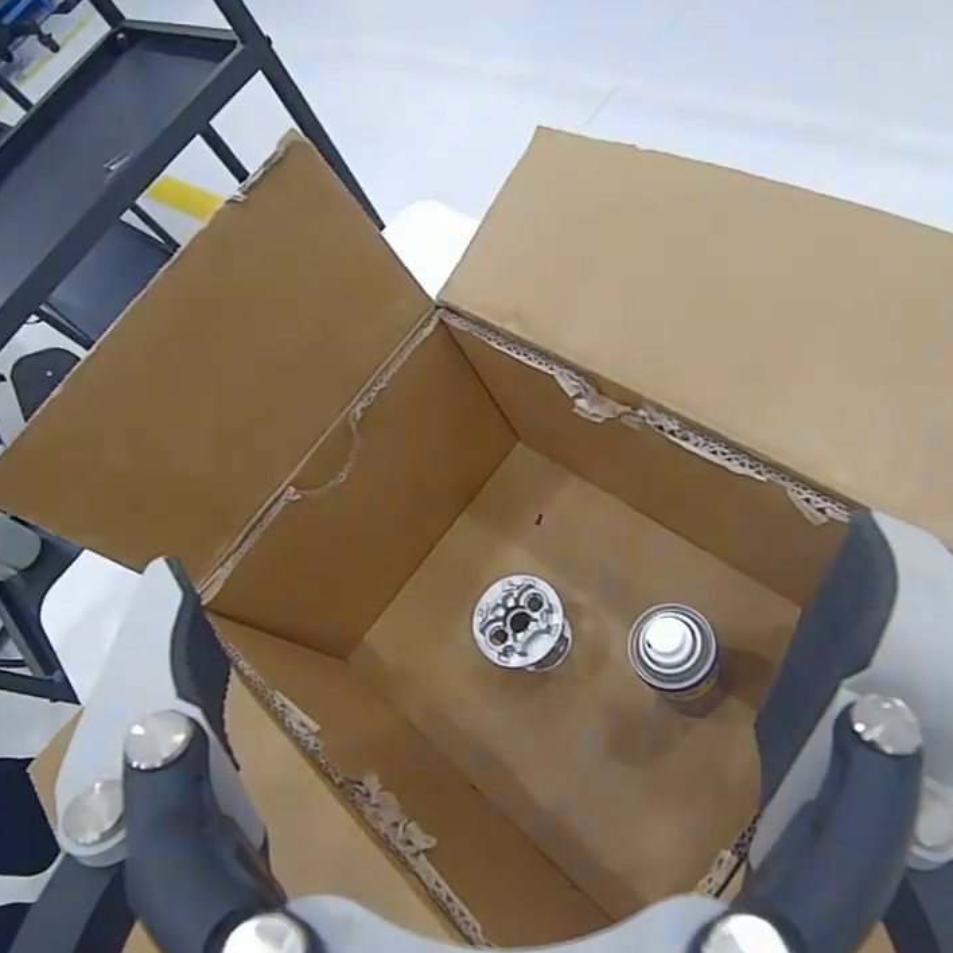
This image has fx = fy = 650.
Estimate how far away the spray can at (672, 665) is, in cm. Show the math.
Actual span ≈ 4.1 cm
Endpoints: (650, 688), (711, 627)
Span in the image = √((711 − 650)² + (688 − 627)²) = 86 px
Depth = focal length × actual span / span in the image = 650 × 4.1 / 86 = 31.0 cm
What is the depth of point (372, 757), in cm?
34.7
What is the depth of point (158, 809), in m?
0.071
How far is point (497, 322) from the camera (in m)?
0.369
